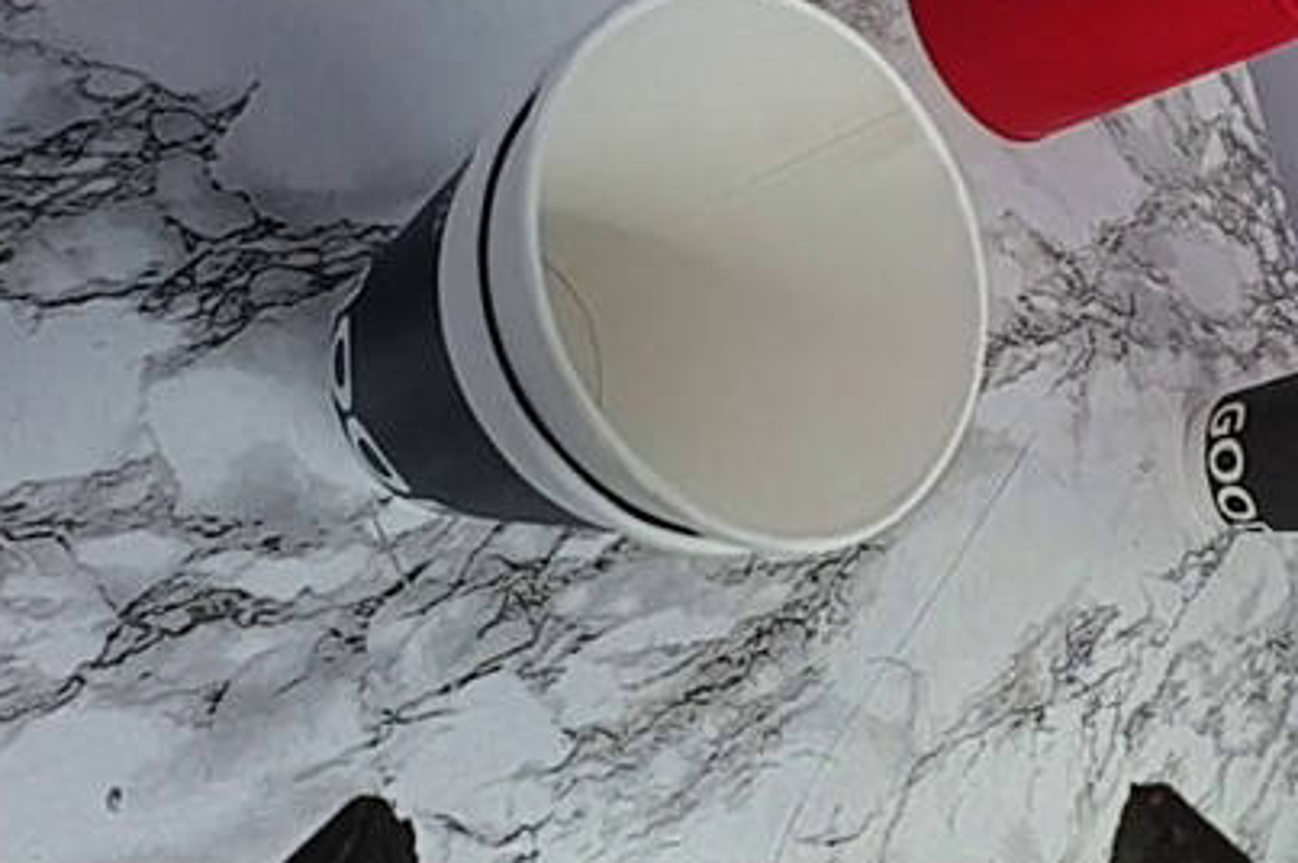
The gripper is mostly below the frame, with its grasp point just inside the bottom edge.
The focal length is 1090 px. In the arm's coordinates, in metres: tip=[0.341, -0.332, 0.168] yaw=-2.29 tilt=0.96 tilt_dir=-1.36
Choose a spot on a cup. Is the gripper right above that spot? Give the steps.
Cup: pixel (684, 317)
Where the gripper would land: (286, 700)
Error right in the image ≈ 0.067 m
Error up in the image ≈ 0.086 m
Image right, in the arm's axes = (cos(yaw), sin(yaw)) = (cos(-2.29), sin(-2.29)) = (-0.659, -0.752)
Image up, in the arm's axes = (-sin(yaw), cos(yaw)) = (0.752, -0.659)
Move = error right * image right + error up * image up = 0.067 * (-0.659, -0.752) + 0.086 * (0.752, -0.659) = (0.021, -0.107) m
Goal = tip + move = (0.341, -0.332) + (0.021, -0.107) = (0.362, -0.439) m
Length of the move = sqrt(0.021^2 + (-0.107)^2) = 0.109 m
Lined up (within 0.02 m)? 0.109 >= 0.02, so no
